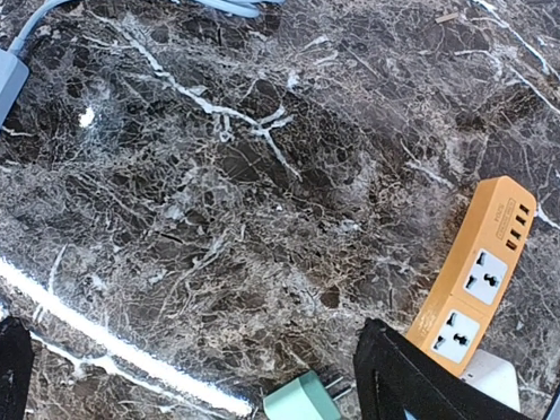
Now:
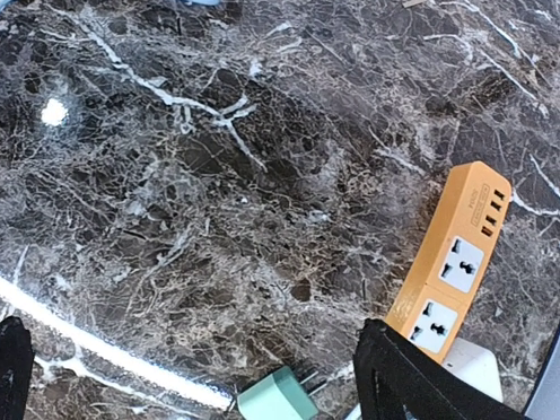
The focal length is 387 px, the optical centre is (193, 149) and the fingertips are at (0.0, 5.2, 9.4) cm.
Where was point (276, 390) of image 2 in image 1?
[301, 394]
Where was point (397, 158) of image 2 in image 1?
[427, 171]
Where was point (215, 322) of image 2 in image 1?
[245, 325]
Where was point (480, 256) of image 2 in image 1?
[504, 270]
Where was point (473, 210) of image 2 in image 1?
[499, 224]
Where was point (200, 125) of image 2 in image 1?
[238, 134]
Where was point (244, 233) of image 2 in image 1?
[278, 239]
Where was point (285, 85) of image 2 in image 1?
[321, 97]
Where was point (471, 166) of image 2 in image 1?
[498, 180]
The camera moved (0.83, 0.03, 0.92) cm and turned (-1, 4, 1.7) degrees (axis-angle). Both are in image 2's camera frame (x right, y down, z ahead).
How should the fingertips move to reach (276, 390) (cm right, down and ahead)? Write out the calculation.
Same point in image 1: (301, 394)
Lens distortion: too large to triangulate
Depth by eye ≈ 22.2 cm
Right of the camera ≈ 5.6 cm
Down from the camera ≈ 16.2 cm
From the fingertips = (right, down, depth) - fingertips = (5.6, 16.2, 22.2) - (0.0, 5.2, 9.4) = (5.6, 11.0, 12.8) cm
Between the fingers? no
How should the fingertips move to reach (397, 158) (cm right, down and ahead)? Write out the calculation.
Same point in image 1: (427, 171)
Lens distortion: too large to triangulate
Depth by eye ≈ 27.3 cm
Right of the camera ≈ 15.9 cm
Down from the camera ≈ 0.7 cm
From the fingertips = (right, down, depth) - fingertips = (15.9, 0.7, 27.3) - (0.0, 5.2, 9.4) = (15.9, -4.5, 17.9) cm
Between the fingers? no
